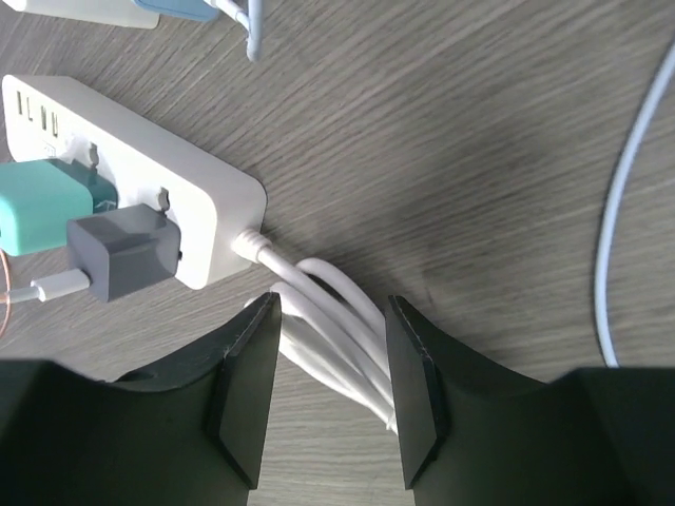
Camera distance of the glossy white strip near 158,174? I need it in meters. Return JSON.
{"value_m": 0.172}
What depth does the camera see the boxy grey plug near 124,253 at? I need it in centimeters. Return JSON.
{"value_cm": 15.6}
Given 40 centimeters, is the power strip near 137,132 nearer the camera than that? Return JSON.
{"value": true}
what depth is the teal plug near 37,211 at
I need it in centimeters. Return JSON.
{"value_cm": 16.0}
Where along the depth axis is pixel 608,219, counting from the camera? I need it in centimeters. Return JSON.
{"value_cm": 12.2}
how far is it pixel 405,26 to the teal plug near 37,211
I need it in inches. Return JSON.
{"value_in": 6.1}
